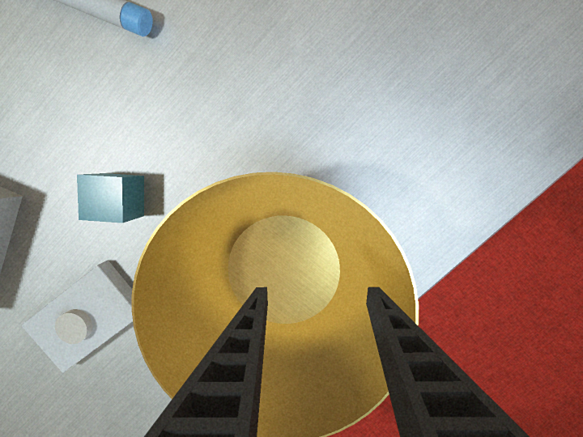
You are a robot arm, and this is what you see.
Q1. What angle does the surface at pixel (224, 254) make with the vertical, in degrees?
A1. 26

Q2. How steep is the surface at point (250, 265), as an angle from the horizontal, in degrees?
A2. 0

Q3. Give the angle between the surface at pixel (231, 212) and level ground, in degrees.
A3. 66

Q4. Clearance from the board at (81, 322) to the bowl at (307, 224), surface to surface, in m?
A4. 0.06

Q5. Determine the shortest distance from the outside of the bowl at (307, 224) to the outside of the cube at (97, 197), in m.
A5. 0.05

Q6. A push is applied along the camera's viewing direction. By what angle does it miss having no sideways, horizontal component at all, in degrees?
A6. 10

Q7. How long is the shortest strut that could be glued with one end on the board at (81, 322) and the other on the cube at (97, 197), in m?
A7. 0.04

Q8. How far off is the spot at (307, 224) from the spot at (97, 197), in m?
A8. 0.14

